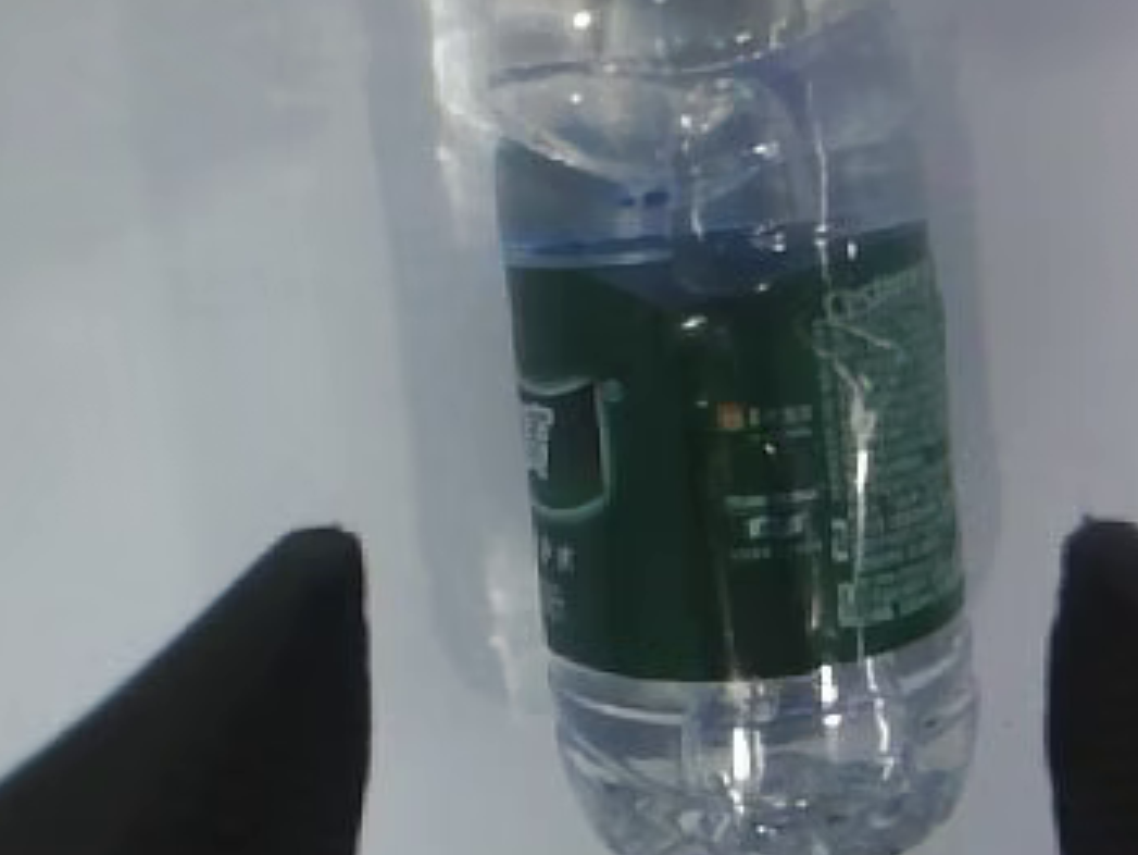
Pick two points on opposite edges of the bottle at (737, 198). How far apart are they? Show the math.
Real span ≈ 5.7 cm
Opposite edges: (499, 225), (917, 178)
Span in pixels = √((917 − 499)² + (225 − 178)²) = 421 px
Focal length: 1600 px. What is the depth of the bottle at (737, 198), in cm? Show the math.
Distance = focal length × real span / span in pixels = 1600 × 5.7 / 421 = 21.7 cm
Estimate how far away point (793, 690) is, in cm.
20.3
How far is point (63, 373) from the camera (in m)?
0.25
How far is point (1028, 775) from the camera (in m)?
0.27
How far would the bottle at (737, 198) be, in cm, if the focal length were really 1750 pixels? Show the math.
Distance = focal length × real span / span in pixels = 1750 × 5.7 / 421 = 23.7 cm
